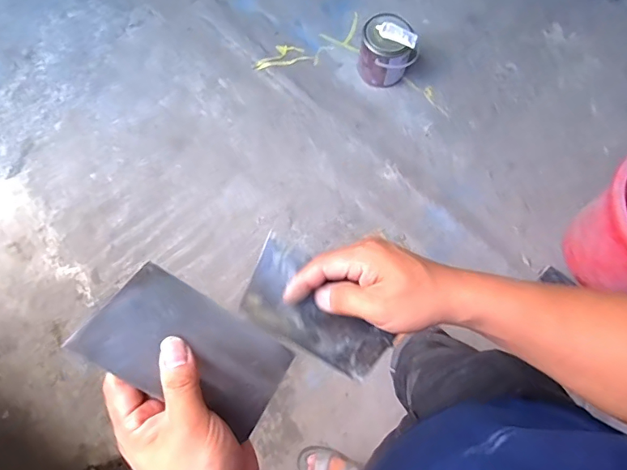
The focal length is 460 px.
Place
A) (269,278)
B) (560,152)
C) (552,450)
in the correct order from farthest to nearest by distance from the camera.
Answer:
1. (560,152)
2. (269,278)
3. (552,450)

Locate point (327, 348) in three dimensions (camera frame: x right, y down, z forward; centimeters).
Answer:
(1.2, 9.8, 39.7)

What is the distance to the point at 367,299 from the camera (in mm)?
344

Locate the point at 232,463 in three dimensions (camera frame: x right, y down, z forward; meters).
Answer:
(-0.051, 0.144, 0.290)

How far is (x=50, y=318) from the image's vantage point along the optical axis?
1.453m

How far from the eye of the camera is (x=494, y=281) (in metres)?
0.354

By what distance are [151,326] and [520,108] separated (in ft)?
5.432

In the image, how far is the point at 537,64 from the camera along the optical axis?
1.743 meters

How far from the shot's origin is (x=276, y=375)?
34.2cm

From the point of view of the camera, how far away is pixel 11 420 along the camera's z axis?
4.471 ft

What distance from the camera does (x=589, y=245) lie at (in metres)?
1.274

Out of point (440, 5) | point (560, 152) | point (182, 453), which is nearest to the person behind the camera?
point (182, 453)

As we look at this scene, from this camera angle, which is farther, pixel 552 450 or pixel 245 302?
pixel 245 302

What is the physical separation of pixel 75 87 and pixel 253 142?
69.4 cm

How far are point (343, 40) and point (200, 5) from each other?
1.773ft

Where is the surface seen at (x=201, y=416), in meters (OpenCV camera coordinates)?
(-0.071, 0.115, 0.293)

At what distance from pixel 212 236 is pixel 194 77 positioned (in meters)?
0.572

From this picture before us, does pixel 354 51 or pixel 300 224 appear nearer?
pixel 300 224

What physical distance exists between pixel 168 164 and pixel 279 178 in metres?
0.367

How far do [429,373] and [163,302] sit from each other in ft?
1.761

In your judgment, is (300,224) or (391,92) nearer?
(300,224)

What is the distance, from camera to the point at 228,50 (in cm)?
161.9

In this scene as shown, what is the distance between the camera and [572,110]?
5.494 feet
